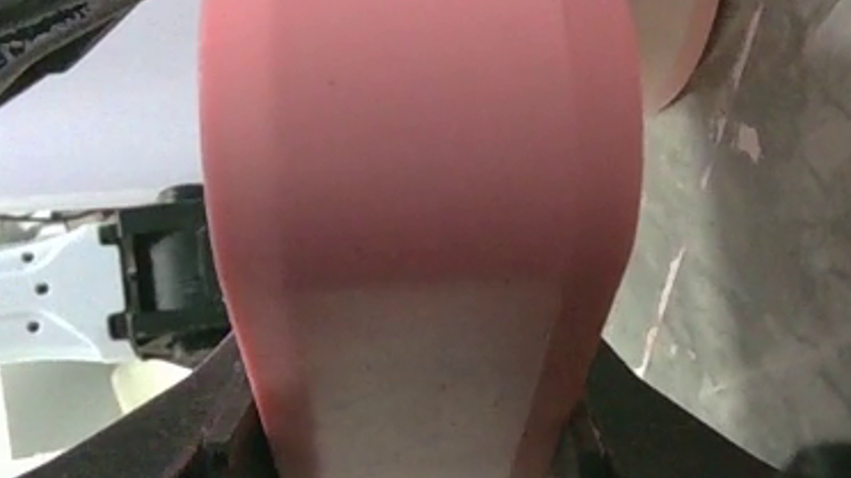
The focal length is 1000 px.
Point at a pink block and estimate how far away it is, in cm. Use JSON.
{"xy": [419, 56], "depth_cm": 7.1}
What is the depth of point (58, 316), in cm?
48.2
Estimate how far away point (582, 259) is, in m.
0.075
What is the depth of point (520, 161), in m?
0.072
